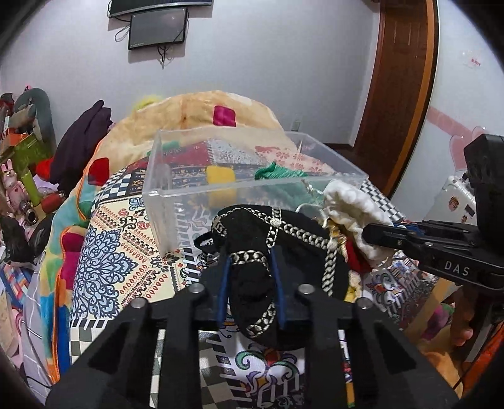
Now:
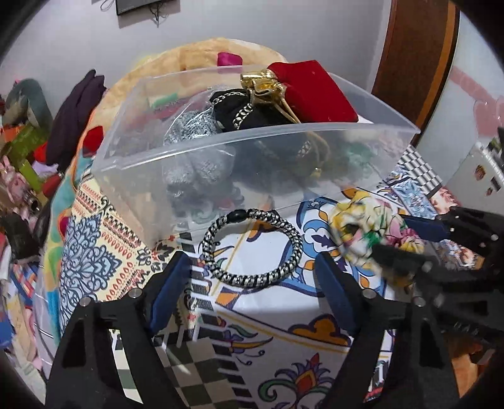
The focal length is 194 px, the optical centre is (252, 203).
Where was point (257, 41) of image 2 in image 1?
[250, 92]
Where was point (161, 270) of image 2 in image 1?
[169, 271]
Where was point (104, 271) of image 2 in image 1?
[122, 270]
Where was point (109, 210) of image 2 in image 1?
[127, 228]
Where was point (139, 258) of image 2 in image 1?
[152, 262]
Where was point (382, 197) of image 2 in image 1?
hidden
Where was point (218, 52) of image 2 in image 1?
[215, 105]
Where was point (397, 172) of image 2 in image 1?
hidden
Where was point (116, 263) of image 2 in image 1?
[133, 265]
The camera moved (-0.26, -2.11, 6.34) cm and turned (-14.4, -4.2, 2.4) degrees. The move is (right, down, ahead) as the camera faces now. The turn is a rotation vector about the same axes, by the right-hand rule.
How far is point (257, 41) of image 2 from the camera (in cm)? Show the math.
In image 1: (250, 92)
Lens distortion: too large to triangulate
Estimated depth ≈ 104.5 cm
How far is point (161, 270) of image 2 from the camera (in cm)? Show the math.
In image 1: (169, 271)
Lens distortion: too large to triangulate
Estimated depth ≈ 11.3 cm
